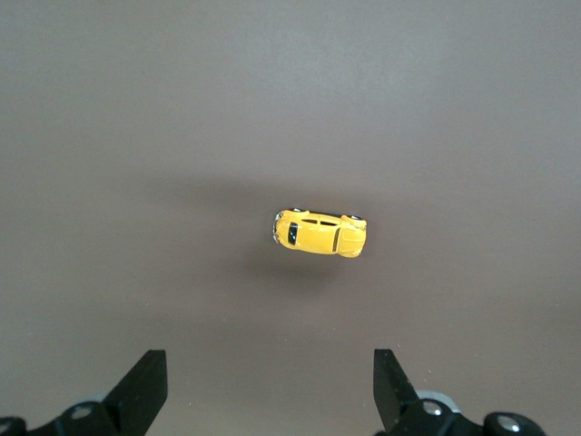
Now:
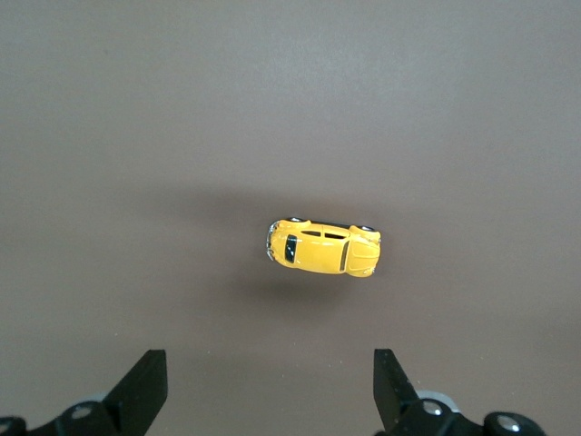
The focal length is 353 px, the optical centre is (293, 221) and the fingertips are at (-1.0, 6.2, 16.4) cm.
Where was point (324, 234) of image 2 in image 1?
[320, 222]
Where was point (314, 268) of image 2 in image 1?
[312, 249]
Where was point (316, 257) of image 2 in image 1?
[313, 240]
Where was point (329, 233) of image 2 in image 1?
[324, 221]
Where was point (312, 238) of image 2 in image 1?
[310, 225]
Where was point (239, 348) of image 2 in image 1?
[246, 316]
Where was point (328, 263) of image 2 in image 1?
[322, 246]
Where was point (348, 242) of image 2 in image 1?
[339, 228]
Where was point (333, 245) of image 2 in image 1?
[327, 231]
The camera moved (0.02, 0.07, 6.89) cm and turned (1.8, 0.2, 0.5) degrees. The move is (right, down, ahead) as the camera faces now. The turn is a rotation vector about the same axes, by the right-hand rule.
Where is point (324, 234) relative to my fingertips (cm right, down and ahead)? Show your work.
Match in image 1: (320, 222)
Lens distortion: small
Corrected for the turn = (320, 222) rotated by (-1.8, -0.2, -0.5) degrees = (319, 233)
Parallax in x = 319 - 324 = -5 px, too small to triangulate
Depth by eye: about 32.6 cm
Right of the camera = (x - centre x) * depth / focal length = (324 - 293) * 32.6 / 353 = 2.9 cm
Down from the camera = (y - centre y) * depth / focal length = (234 - 221) * 32.6 / 353 = 1.2 cm
Offset = (right, down, depth) - fingertips = (2.9, 1.2, 32.6) - (-1.0, 6.2, 16.4) = (3.9, -5.0, 16.2) cm
Between the fingers? no
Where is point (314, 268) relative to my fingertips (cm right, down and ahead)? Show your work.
Match in image 1: (312, 249)
Lens distortion: small
Corrected for the turn = (312, 249) rotated by (-1.8, -0.2, -0.5) degrees = (311, 260)
Parallax in y = 260 - 268 = -8 px, too small to triangulate
Depth by eye: about 32.5 cm
Right of the camera = (x - centre x) * depth / focal length = (314 - 293) * 32.5 / 353 = 1.9 cm
Down from the camera = (y - centre y) * depth / focal length = (268 - 221) * 32.5 / 353 = 4.3 cm
Offset = (right, down, depth) - fingertips = (1.9, 4.3, 32.5) - (-1.0, 6.2, 16.4) = (2.9, -1.9, 16.1) cm
Between the fingers? no
